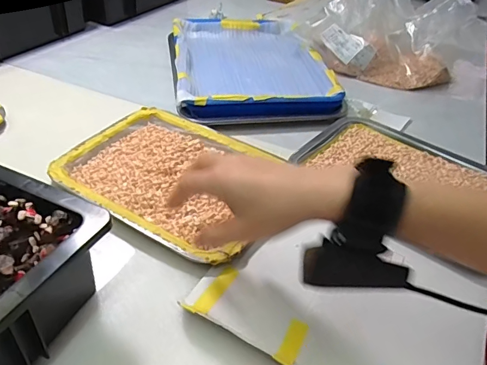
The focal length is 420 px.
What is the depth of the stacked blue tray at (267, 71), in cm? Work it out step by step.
Opposite edges: (175, 92), (345, 92)
Real size ≈ 29.7 cm
Size in pixels = 345 - 175 = 170 px
Distance = focal length × real size / size in pixels = 420 × 29.7 / 170 = 73.4 cm
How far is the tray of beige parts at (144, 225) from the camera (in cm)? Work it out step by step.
Opposite edges: (49, 164), (245, 247)
Real size ≈ 25.7 cm
Size in pixels = √((245 - 49)² + (247 - 164)²) = 213 px
Distance = focal length × real size / size in pixels = 420 × 25.7 / 213 = 50.7 cm
